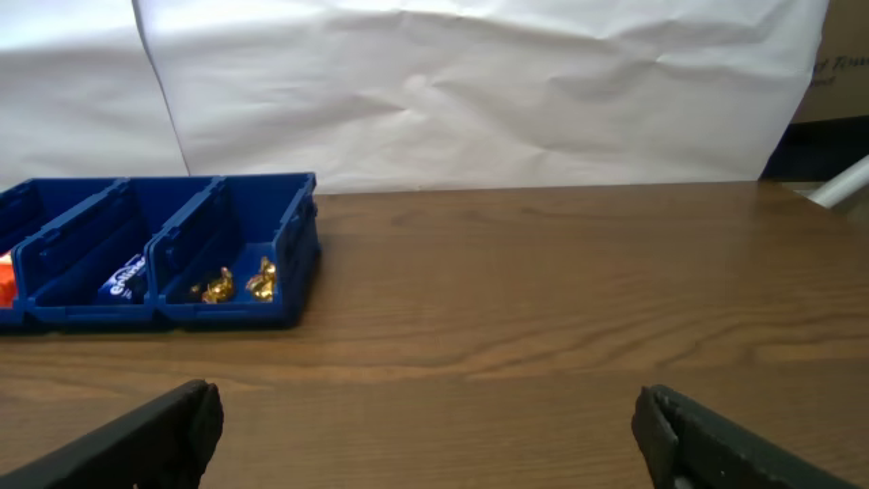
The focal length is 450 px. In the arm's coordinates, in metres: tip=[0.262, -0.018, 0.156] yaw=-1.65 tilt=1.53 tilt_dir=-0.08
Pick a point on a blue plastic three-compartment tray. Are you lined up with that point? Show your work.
Blue plastic three-compartment tray: at (204, 223)
Where the gripper would land, going straight down: below the image
Offset right in the image ≈ -0.217 m
Offset up in the image ≈ 0.288 m
Image right, in the arm's axes = (cos(yaw), sin(yaw)) = (cos(-1.65), sin(-1.65)) = (-0.079, -0.997)
Image up, in the arm's axes = (-sin(yaw), cos(yaw)) = (0.997, -0.079)
Move = offset right · image right + offset up · image up = -0.217 · (-0.079, -0.997) + 0.288 · (0.997, -0.079) = (0.304, 0.194) m
New position = tip + move = (0.262, -0.018) + (0.304, 0.194) = (0.566, 0.176) m
Length of the move = √(0.304² + 0.194²) = 0.361 m
Lined up (within 0.02 m)? 0.361 ≥ 0.02, so no
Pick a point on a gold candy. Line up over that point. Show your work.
Gold candy: at (261, 284)
Where the gripper would land, going straight down: below the image
Offset right in the image ≈ -0.165 m
Offset up in the image ≈ 0.259 m
Image right, in the arm's axes = (cos(yaw), sin(yaw)) = (cos(-1.65), sin(-1.65)) = (-0.079, -0.997)
Image up, in the arm's axes = (-sin(yaw), cos(yaw)) = (0.997, -0.079)
Move = offset right · image right + offset up · image up = -0.165 · (-0.079, -0.997) + 0.259 · (0.997, -0.079) = (0.271, 0.144) m
New position = tip + move = (0.262, -0.018) + (0.271, 0.144) = (0.533, 0.126) m
Length of the move = √(0.271² + 0.144²) = 0.307 m
Lined up already (within 0.02 m)? 0.307 ≥ 0.02, so no
